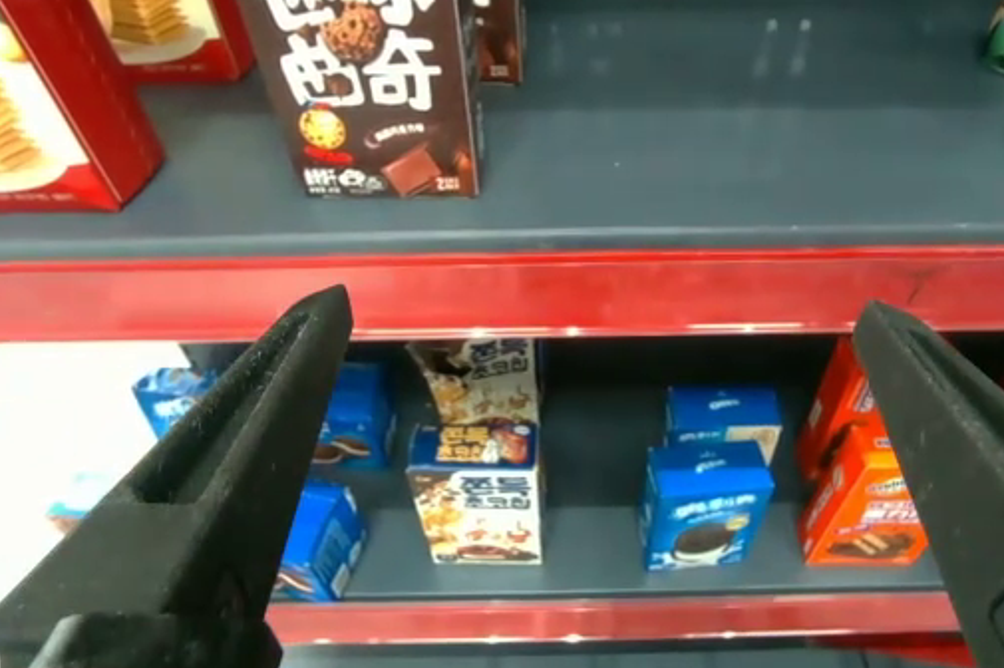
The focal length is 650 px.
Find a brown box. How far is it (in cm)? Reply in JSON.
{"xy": [362, 48], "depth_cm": 27.1}
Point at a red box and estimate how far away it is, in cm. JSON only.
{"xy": [36, 138], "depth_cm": 29.2}
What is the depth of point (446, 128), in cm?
29.8
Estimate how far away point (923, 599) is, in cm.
58.9
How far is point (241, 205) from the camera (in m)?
0.326
